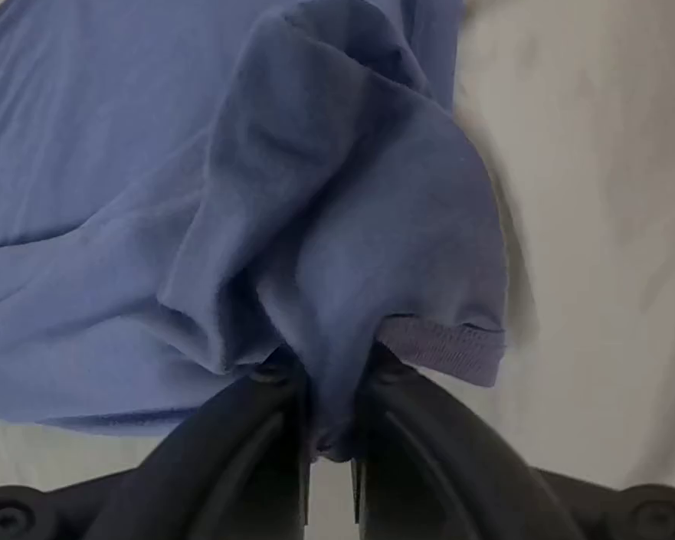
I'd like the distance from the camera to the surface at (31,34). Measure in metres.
0.262 m.

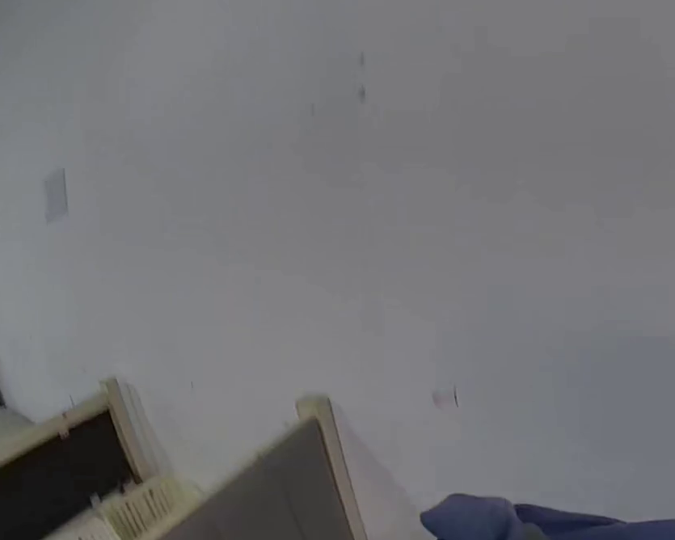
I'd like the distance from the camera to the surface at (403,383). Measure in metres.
0.798 m.

